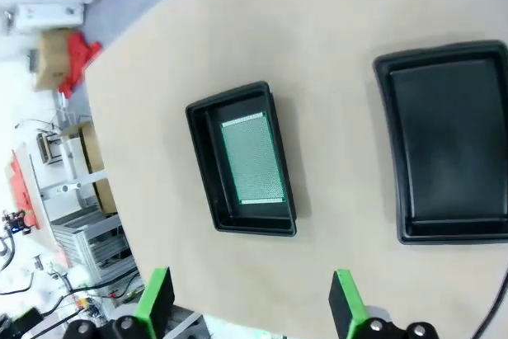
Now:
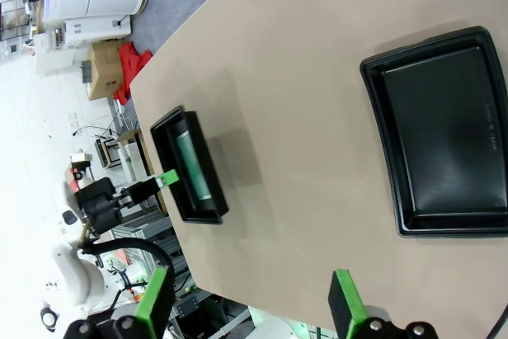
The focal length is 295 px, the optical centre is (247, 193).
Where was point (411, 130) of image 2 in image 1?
[417, 135]
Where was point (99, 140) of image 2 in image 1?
[41, 134]
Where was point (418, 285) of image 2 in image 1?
[409, 293]
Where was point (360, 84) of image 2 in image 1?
[366, 85]
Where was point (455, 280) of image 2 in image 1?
[448, 287]
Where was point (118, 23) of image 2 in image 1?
[71, 11]
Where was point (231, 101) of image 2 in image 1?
[206, 92]
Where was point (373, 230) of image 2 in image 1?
[364, 237]
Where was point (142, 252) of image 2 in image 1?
[83, 255]
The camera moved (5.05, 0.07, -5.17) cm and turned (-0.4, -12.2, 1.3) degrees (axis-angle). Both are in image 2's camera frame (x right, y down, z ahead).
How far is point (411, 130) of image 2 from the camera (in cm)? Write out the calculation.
In image 1: (417, 135)
Lens distortion: too large to triangulate
Estimated depth ≈ 27.1 cm
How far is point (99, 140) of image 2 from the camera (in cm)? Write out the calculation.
In image 1: (41, 134)
Lens distortion: too large to triangulate
Estimated depth ≈ 273.2 cm
